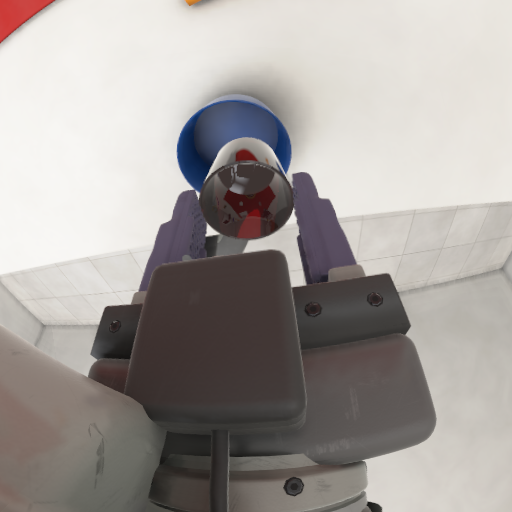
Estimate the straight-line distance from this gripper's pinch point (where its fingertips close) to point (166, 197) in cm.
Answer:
18.9

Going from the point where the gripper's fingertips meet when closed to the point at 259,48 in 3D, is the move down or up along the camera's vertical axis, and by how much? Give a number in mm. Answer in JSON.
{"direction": "up", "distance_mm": 160}

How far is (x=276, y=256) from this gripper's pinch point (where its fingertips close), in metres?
0.105

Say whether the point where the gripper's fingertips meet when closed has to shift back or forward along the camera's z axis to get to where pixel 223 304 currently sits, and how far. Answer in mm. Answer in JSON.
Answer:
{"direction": "back", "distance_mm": 106}

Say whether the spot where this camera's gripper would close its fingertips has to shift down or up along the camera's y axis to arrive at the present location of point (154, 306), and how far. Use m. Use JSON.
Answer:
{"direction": "down", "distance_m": 0.043}

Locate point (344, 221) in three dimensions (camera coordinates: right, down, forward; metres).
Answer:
(0.452, -0.176, 1.297)

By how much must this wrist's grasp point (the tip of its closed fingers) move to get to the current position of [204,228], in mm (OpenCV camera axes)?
(-25, 17, 1)

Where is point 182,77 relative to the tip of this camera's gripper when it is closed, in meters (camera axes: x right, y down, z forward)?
(-0.066, -0.140, 0.056)

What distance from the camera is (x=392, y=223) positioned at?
4.299ft

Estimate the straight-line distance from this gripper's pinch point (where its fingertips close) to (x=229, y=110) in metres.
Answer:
0.134

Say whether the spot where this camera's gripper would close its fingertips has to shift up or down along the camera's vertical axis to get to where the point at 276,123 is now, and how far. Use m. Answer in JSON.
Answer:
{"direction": "up", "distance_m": 0.095}

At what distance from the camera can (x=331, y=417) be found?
0.158 feet

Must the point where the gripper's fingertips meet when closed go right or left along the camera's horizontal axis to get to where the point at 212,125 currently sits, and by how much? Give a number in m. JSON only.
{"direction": "left", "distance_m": 0.038}

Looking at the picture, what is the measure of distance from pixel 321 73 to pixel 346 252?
0.214m

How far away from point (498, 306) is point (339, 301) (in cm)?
235.3

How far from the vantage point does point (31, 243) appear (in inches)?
13.53

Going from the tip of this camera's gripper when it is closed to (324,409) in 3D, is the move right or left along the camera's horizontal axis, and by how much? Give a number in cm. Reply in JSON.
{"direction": "right", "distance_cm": 2.0}

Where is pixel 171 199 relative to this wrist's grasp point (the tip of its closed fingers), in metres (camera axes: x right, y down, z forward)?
(-0.098, -0.036, 0.156)

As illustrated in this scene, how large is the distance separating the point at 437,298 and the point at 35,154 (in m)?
2.197

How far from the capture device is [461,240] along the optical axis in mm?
1412
